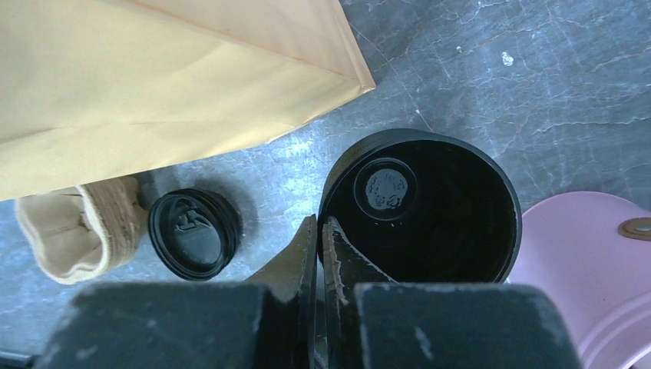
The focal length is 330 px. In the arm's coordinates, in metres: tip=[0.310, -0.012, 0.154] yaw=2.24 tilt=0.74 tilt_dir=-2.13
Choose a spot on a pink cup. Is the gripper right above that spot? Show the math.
Pink cup: pixel (584, 257)
Going straight down, the gripper lands at: (358, 185)
Gap right in the picture ~ 0.128 m
Gap up in the picture ~ -0.025 m
Picture right, in the arm's axes = (cos(yaw), sin(yaw)) = (cos(2.24), sin(2.24)) = (-0.620, 0.784)
Picture up, in the arm's axes = (-sin(yaw), cos(yaw)) = (-0.784, -0.620)
Move = gap right * picture right + gap up * picture up = 0.128 * (-0.620, 0.784) + (-0.025) * (-0.784, -0.620) = (-0.060, 0.116) m
New position = tip + move = (0.310, -0.012) + (-0.060, 0.116) = (0.250, 0.104) m
Length of the move = sqrt((-0.060)**2 + 0.116**2) = 0.131 m
Lined up (within 0.02 m)? 0.131 >= 0.02, so no
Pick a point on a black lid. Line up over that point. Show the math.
Black lid: pixel (195, 232)
Going straight down, the gripper lands at: (358, 185)
Gap right in the picture ~ -0.170 m
Gap up in the picture ~ -0.065 m
Picture right, in the arm's axes = (cos(yaw), sin(yaw)) = (cos(2.24), sin(2.24)) = (-0.620, 0.784)
Picture up, in the arm's axes = (-sin(yaw), cos(yaw)) = (-0.784, -0.620)
Move = gap right * picture right + gap up * picture up = -0.170 * (-0.620, 0.784) + (-0.065) * (-0.784, -0.620) = (0.156, -0.093) m
New position = tip + move = (0.310, -0.012) + (0.156, -0.093) = (0.466, -0.105) m
Length of the move = sqrt(0.156**2 + (-0.093)**2) = 0.182 m
Lined up before the move (within 0.02 m)? 0.182 >= 0.02, so no
